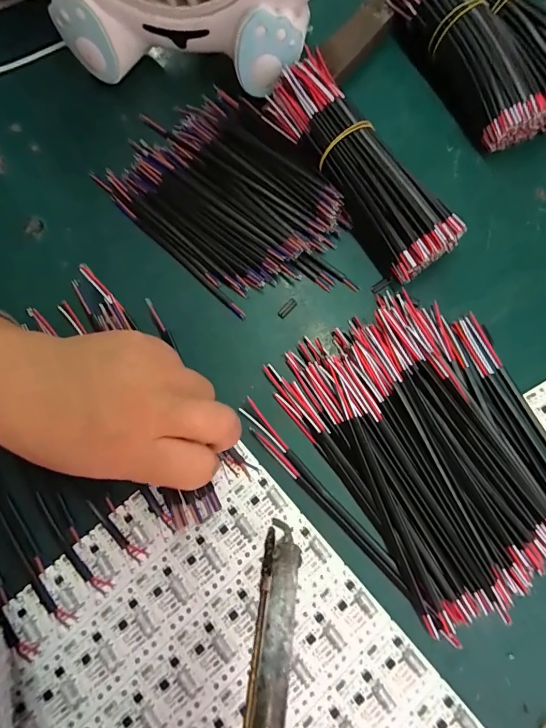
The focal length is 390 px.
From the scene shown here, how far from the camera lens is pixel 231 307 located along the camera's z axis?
289 mm

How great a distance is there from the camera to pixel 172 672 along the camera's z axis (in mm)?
233

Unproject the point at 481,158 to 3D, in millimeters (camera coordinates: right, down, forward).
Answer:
(172, -169, 312)

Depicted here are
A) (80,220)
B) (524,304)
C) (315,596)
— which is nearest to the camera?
(315,596)

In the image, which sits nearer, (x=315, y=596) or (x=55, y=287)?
(x=315, y=596)

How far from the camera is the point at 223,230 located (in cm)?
29.8

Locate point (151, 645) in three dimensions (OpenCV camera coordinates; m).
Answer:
(-0.070, 0.164, 0.237)

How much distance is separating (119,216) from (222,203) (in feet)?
0.27

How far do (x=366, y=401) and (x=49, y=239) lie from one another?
261 mm

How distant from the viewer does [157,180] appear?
0.31 m

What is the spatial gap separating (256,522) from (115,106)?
1.157 feet

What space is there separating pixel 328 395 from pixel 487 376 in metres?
0.11

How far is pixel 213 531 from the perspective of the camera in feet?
0.82

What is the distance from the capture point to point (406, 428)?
24.6cm

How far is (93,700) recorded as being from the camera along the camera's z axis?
231 millimetres

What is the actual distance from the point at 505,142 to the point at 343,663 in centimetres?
38.6

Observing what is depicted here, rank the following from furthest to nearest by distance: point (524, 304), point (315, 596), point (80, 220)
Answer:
1. point (80, 220)
2. point (524, 304)
3. point (315, 596)

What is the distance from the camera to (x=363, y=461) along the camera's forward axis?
0.25 metres

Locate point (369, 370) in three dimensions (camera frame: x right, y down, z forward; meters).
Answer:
(0.064, 0.004, 0.258)

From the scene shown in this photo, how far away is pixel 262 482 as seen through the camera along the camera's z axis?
0.26 meters

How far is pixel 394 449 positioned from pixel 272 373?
94mm

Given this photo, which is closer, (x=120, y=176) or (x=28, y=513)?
(x=28, y=513)

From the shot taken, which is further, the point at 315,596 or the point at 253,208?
the point at 253,208
